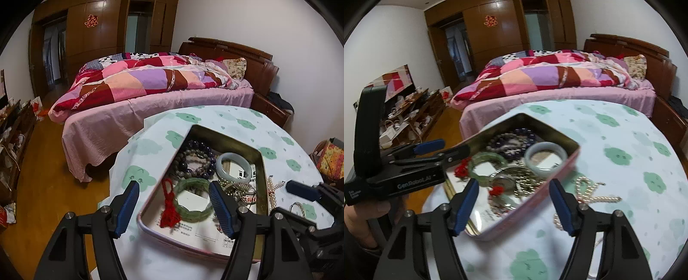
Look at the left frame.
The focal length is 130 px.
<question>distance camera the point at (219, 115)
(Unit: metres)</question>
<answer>Roughly 0.370 m.</answer>
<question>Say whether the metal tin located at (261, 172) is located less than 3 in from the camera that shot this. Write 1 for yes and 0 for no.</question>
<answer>0</answer>
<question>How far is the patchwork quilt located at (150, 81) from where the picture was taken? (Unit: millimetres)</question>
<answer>Looks like 753 mm.</answer>
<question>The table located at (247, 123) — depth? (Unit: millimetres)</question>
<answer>Somewhere near 367 mm.</answer>
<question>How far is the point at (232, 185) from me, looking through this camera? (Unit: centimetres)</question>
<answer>The camera is 17.6 cm from the point at (232, 185).</answer>
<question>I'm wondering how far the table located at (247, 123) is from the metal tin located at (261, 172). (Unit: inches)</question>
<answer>Just about 9.1 in.</answer>
